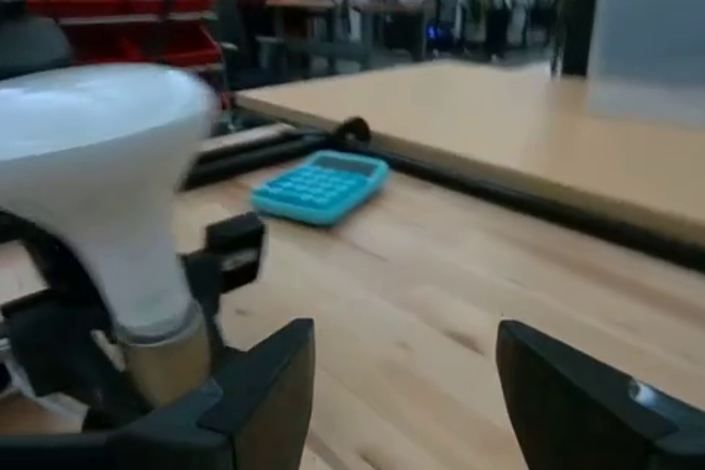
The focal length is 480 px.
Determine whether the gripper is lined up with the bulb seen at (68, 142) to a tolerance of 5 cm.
nope
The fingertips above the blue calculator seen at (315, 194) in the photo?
nope
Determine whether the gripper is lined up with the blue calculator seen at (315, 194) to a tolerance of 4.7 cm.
nope
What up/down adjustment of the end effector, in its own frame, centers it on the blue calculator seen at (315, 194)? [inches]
down 2.5 in
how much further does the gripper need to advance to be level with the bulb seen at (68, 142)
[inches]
1.9 in
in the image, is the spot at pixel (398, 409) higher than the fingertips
nope
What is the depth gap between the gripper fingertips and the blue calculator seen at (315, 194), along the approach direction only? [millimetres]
399 mm
